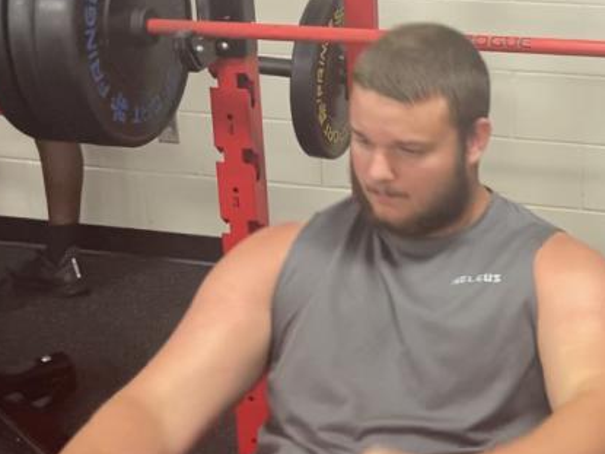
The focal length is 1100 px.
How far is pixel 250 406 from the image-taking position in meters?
2.24

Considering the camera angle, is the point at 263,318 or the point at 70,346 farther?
the point at 70,346

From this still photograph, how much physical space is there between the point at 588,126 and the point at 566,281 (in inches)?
65.1

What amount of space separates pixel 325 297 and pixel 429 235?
156 mm

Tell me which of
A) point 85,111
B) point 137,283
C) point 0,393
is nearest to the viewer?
point 85,111

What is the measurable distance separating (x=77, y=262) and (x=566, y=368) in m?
2.58

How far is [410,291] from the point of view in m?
1.42

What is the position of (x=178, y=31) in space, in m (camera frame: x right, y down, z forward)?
(-0.20, -0.33, 1.94)

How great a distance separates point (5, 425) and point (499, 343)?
5.15ft

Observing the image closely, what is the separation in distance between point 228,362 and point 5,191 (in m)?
2.51

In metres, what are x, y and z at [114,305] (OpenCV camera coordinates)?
(-0.53, 0.23, 3.35)

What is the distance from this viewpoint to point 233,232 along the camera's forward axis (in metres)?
2.11

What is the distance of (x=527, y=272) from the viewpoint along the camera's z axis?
54.3 inches

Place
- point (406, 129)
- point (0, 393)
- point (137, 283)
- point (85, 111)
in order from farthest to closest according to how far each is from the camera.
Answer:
point (137, 283) → point (0, 393) → point (85, 111) → point (406, 129)

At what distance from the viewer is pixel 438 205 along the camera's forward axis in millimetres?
1391

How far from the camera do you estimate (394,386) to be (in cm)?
138

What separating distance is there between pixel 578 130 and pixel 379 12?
2.09 ft

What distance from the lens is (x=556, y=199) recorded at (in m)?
3.03

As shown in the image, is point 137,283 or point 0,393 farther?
point 137,283

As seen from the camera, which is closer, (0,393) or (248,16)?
(248,16)

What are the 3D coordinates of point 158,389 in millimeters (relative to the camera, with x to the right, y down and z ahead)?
(-176, 203, 1447)

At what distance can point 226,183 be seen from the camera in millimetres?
2075

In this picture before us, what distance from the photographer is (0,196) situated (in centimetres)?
383
